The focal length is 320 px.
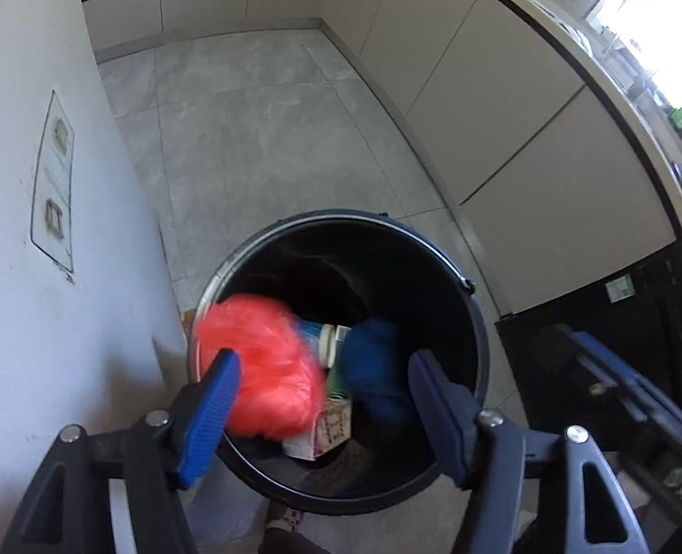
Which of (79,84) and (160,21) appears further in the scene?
(160,21)

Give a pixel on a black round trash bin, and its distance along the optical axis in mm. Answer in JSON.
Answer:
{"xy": [435, 251], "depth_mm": 271}

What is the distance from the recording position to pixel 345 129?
1212mm

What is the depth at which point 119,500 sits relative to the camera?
0.470ft

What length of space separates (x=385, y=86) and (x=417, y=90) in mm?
221

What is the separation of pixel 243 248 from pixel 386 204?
0.975 meters

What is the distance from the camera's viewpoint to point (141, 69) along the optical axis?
1045mm

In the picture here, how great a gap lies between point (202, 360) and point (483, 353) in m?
0.227

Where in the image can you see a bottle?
[326, 340]

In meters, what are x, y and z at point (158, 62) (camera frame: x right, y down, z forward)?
(-0.868, -1.044, 1.082)

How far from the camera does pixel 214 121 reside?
3.472 ft

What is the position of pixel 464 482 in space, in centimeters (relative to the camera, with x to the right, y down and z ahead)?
(3.2, 5.2, 6.4)

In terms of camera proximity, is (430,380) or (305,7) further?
(305,7)

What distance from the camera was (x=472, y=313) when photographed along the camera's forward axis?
10.41 inches

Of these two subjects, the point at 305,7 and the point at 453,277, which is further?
the point at 305,7

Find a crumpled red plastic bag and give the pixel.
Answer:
(263, 366)

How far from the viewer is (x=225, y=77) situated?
1.149 meters

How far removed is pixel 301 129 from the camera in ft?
3.773

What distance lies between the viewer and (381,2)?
96.2 centimetres

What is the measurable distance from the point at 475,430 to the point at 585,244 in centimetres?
91.1
